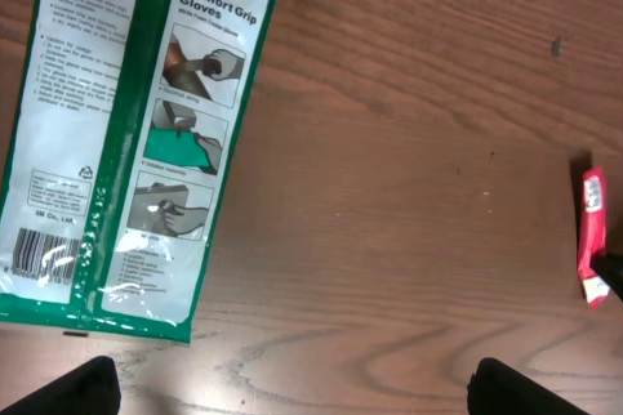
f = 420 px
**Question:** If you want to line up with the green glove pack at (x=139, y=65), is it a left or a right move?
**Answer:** Left

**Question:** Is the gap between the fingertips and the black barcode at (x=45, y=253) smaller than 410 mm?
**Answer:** Yep

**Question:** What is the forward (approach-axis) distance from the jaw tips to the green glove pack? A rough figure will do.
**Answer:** 208 mm

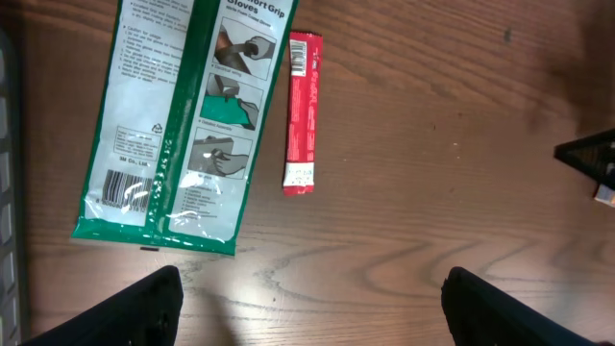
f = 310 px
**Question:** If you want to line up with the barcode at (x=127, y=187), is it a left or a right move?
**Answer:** Left

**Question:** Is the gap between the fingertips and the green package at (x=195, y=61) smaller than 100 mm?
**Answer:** Nope

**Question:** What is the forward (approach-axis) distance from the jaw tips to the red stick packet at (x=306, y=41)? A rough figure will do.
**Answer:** 247 mm

